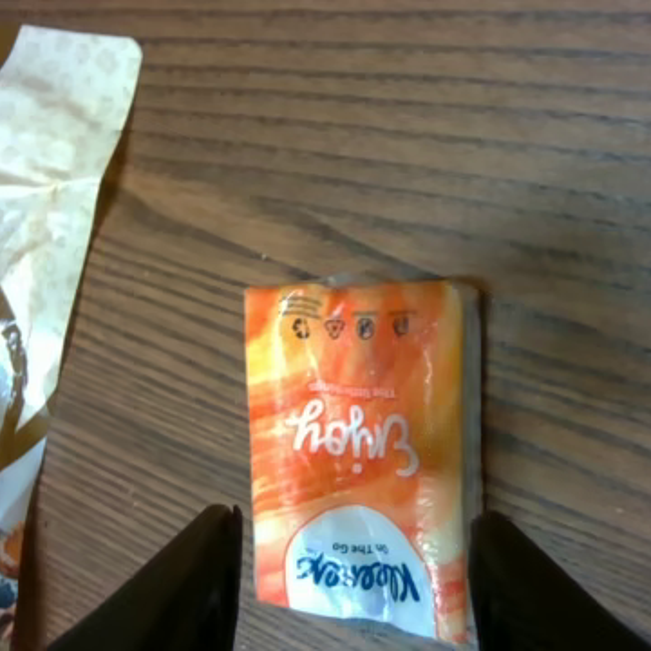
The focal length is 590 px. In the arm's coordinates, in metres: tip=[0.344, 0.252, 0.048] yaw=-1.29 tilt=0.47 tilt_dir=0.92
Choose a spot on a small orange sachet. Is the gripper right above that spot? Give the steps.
Small orange sachet: at (358, 351)
Spot straight below the gripper: (395, 489)
Offset right in the image ~ -0.009 m
Offset up in the image ~ 0.027 m
Image right, in the arm's axes = (cos(yaw), sin(yaw)) = (cos(-1.29), sin(-1.29)) = (0.277, -0.961)
Image up, in the arm's axes = (-sin(yaw), cos(yaw)) = (0.961, 0.277)
Move = offset right * image right + offset up * image up = -0.009 * (0.277, -0.961) + 0.027 * (0.961, 0.277) = (0.023, 0.016) m
Target = tip + move = (0.344, 0.252) + (0.023, 0.016) = (0.367, 0.268) m
Length of the move = sqrt(0.023**2 + 0.016**2) = 0.028 m
Lined up (within 0.02 m)? 0.028 >= 0.02, so no
